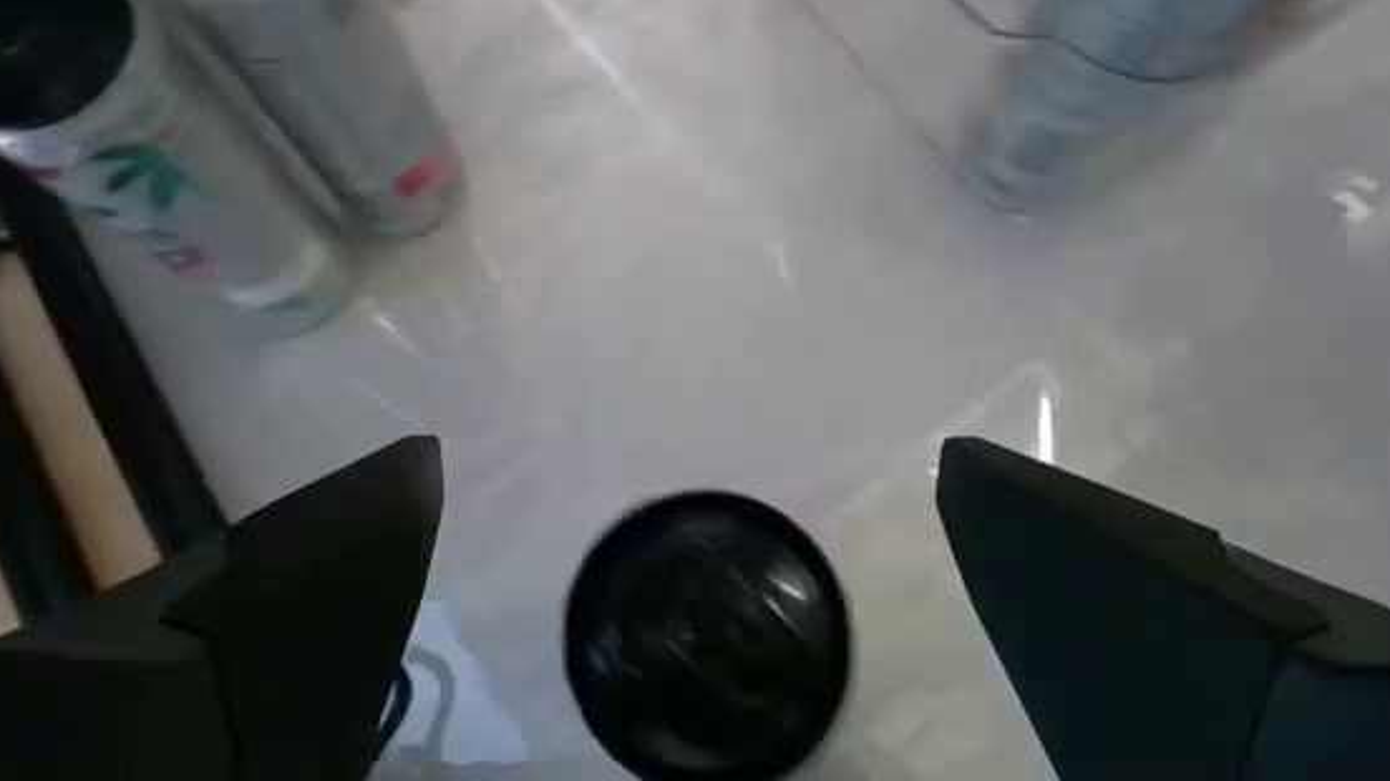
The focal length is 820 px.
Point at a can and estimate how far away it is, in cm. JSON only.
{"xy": [81, 102], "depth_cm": 20.3}
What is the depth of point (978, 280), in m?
0.332
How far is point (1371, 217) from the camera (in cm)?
33.1
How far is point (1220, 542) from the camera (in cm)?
7.5
